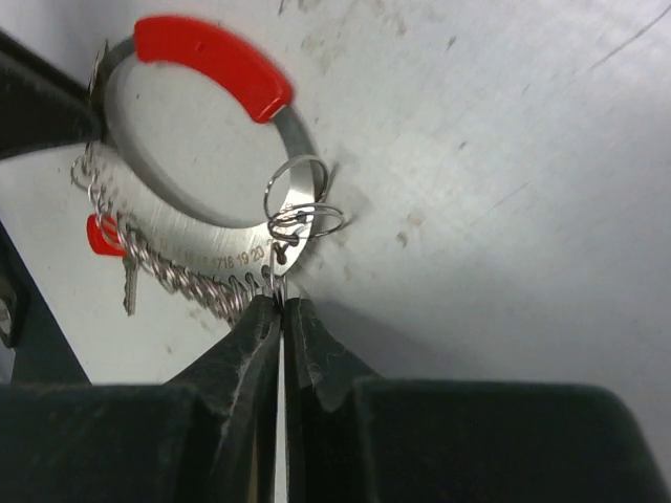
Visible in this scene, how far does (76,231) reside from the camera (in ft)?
0.813

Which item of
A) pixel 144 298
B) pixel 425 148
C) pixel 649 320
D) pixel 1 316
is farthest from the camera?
pixel 1 316

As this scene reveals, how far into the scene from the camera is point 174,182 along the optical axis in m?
0.186

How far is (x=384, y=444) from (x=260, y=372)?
54 mm

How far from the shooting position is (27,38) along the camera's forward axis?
0.793ft

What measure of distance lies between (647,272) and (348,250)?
2.91 inches

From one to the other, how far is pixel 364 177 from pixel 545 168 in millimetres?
48

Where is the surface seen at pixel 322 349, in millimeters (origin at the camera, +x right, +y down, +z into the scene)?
(-3, 21, 97)

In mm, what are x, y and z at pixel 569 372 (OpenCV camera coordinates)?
(55, 29, 113)

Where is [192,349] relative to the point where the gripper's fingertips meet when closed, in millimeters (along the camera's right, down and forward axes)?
(-47, 26, 53)

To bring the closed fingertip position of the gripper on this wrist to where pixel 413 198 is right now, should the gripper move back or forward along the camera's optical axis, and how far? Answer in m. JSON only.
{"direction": "back", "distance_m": 0.022}

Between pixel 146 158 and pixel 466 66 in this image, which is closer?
pixel 466 66

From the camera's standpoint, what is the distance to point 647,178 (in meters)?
0.097

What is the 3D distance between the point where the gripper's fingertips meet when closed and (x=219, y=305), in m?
0.042

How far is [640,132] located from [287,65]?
0.095 metres

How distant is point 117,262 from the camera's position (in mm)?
227

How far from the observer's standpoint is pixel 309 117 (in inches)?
5.55

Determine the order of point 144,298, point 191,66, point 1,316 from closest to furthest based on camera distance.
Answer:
point 191,66 < point 144,298 < point 1,316

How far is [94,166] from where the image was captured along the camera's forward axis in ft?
0.706

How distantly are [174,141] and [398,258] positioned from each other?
0.108 metres

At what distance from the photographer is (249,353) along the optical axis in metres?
0.093

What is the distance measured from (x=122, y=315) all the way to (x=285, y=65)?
0.539ft

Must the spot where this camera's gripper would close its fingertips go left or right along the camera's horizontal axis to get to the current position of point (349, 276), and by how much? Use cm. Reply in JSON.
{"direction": "right", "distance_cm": 2.2}

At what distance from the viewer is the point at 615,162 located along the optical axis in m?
0.100

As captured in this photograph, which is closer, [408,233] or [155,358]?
[408,233]

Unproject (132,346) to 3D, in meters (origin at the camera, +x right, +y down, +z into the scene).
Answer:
(-0.108, 0.051, 0.233)

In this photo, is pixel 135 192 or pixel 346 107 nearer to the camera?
pixel 346 107
